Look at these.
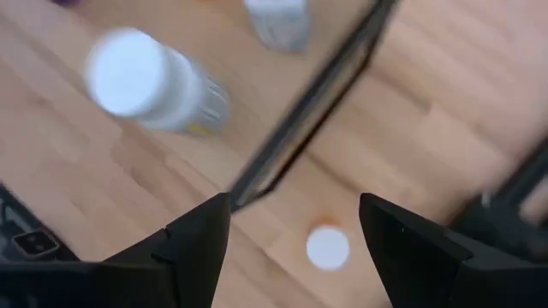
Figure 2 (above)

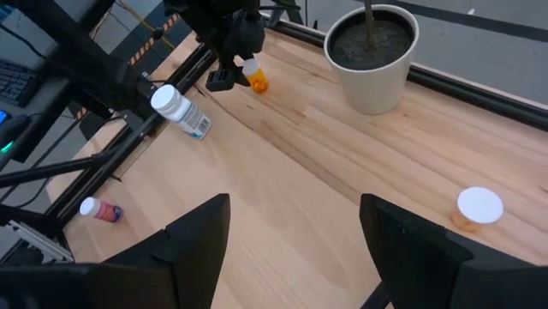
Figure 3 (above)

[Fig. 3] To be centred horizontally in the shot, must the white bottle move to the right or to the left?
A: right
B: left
A: right

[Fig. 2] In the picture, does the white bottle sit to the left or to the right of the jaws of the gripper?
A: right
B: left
B: left

